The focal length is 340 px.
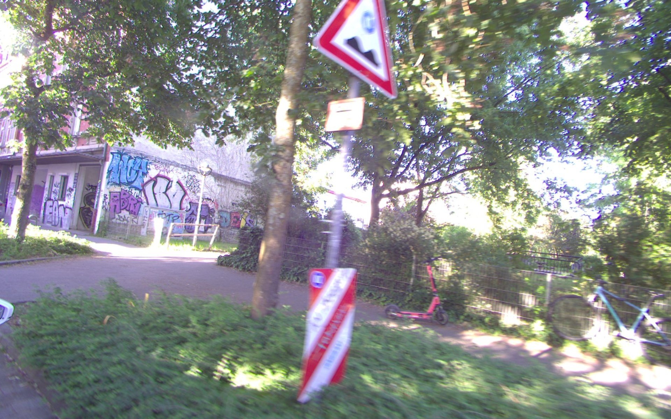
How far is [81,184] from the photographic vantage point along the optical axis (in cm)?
1805

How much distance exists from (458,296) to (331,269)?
3.11 meters

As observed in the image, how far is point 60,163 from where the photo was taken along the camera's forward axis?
61.8 feet

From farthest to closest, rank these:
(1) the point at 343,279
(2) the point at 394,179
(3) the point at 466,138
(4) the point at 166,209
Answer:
(4) the point at 166,209 > (2) the point at 394,179 > (1) the point at 343,279 > (3) the point at 466,138

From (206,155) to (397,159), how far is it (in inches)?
745

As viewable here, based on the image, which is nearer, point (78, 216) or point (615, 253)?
point (615, 253)

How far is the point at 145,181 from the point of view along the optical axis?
17.5 meters

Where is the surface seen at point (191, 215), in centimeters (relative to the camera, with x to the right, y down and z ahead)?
(-835, -16, 1977)

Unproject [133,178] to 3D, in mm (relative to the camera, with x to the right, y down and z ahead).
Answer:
(-10065, -1903, 17081)

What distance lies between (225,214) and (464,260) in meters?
17.1

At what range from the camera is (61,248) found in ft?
30.5

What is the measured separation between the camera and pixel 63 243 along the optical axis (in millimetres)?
9595

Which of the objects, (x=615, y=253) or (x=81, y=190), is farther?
(x=81, y=190)

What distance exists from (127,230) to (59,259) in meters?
9.10

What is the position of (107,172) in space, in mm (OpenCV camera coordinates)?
(-10727, -2104, 16148)

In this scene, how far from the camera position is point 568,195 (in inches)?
527

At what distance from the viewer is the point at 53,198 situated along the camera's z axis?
64.4 feet

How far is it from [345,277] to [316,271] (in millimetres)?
750

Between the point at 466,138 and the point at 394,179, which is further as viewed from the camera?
the point at 394,179

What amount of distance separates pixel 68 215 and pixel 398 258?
61.2 feet

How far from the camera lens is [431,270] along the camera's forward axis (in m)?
6.39

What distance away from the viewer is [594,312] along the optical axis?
5.55 metres

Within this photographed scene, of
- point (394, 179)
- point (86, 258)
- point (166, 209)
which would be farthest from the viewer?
point (166, 209)
